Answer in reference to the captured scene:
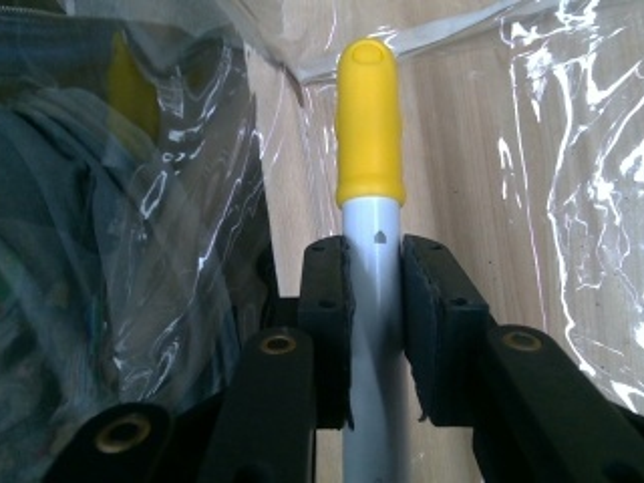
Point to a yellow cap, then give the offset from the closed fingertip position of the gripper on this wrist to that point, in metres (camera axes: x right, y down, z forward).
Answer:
(371, 192), offset (0.000, -0.018, -0.005)

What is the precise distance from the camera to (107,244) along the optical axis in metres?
0.26

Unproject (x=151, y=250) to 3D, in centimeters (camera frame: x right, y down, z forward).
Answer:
(-10.3, 0.5, 26.7)

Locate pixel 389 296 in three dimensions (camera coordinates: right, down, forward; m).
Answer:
(0.016, 0.013, 0.100)

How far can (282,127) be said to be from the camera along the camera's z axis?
0.22m

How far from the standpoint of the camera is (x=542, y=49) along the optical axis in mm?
197

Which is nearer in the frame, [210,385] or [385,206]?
[385,206]

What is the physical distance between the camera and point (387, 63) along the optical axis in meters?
0.12

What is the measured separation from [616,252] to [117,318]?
0.26 metres

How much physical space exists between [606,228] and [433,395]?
6.36 inches

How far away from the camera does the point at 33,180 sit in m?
0.25

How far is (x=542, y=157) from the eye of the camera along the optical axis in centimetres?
19.8

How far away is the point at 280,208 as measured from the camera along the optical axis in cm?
22.4

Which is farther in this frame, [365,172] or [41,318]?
[41,318]

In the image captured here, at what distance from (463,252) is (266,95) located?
12.6cm

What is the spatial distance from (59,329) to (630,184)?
291 millimetres

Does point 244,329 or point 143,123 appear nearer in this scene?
point 244,329

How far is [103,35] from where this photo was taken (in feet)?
1.07
